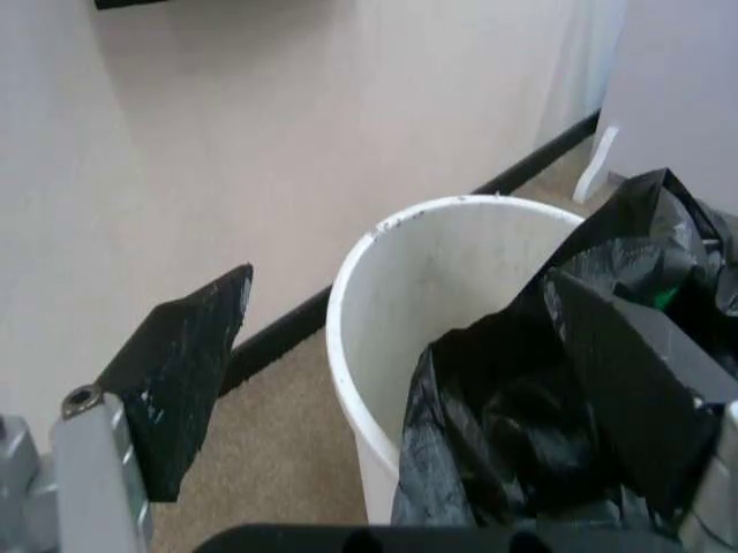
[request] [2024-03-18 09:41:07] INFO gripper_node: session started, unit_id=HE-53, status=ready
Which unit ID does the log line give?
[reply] The log line gives the unit ID as HE-53.
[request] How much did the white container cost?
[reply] Can't tell from the photo
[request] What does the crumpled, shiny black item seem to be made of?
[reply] Thin plastic
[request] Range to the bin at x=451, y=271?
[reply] around 37 centimetres
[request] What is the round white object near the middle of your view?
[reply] It's a white trash bin.
